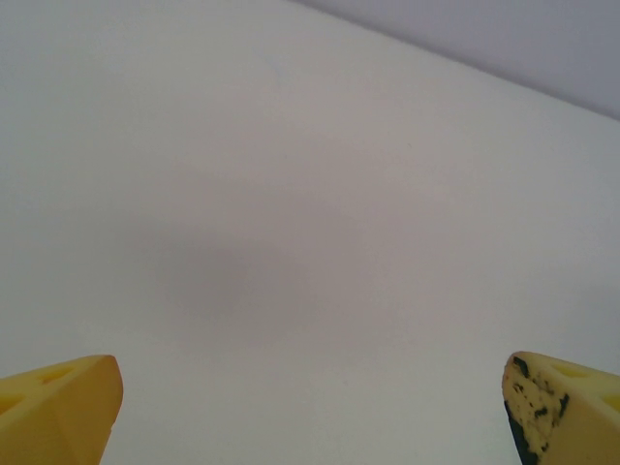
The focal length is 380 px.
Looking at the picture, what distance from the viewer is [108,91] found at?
31.6 cm

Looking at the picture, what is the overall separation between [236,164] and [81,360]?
0.243 meters

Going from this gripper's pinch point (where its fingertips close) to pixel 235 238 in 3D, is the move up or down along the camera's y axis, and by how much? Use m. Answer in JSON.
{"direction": "up", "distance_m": 0.030}

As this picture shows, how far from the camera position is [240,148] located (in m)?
0.322

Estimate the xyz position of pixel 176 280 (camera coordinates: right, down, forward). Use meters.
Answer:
(-0.088, 0.032, 0.256)

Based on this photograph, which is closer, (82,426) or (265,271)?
(82,426)

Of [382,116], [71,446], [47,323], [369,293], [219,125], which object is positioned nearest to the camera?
[71,446]

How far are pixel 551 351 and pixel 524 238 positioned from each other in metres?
0.104

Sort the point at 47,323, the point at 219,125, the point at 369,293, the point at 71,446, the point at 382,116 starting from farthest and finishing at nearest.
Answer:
the point at 382,116 → the point at 219,125 → the point at 369,293 → the point at 47,323 → the point at 71,446

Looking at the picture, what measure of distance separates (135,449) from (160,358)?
49mm

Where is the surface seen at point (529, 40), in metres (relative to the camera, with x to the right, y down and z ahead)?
(0.272, -0.234, 0.458)

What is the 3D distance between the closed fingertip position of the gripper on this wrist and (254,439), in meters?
0.160

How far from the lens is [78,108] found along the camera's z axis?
30.1cm

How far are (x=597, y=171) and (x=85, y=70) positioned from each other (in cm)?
54.2

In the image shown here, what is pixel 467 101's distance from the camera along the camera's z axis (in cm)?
43.6

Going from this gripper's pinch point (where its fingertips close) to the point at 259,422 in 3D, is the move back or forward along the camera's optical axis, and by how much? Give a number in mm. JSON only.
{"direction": "forward", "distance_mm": 134}

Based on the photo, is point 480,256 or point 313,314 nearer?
point 313,314

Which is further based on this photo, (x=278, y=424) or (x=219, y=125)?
(x=219, y=125)

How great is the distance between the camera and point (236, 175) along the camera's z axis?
30.8 cm

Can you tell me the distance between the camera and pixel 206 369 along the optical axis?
0.770ft

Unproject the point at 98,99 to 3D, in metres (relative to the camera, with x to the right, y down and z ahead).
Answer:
(-0.171, -0.109, 0.310)

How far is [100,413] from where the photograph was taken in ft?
0.291

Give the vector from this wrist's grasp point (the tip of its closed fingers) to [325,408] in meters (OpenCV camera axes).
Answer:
(0.010, 0.077, 0.148)

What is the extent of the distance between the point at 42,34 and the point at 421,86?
1.228 feet

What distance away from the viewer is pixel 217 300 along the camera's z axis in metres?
0.256

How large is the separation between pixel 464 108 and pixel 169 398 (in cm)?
40.9

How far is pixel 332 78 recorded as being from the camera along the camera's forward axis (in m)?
0.396
